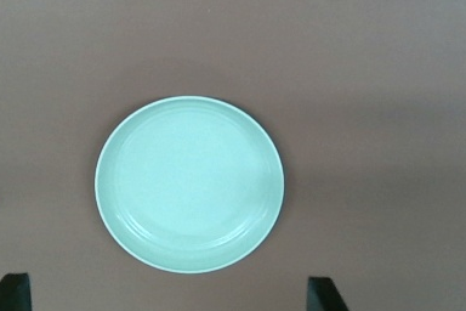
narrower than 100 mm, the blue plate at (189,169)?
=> Nope
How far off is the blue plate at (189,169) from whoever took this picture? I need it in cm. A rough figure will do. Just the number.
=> 51
